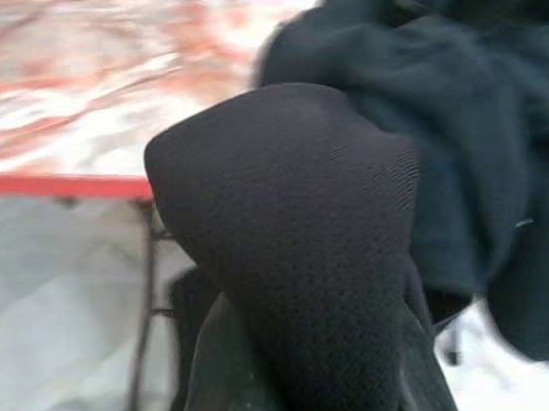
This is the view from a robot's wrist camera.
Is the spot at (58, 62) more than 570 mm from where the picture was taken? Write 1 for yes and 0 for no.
0
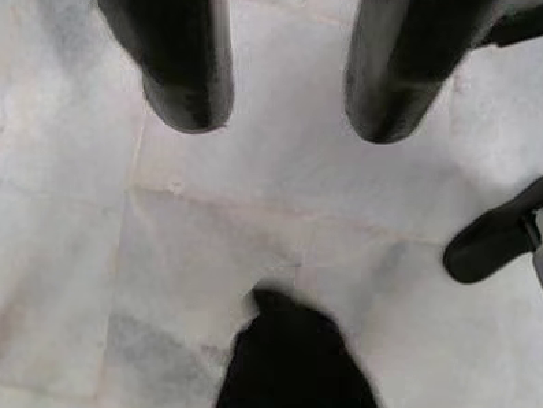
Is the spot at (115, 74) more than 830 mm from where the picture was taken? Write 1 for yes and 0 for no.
0
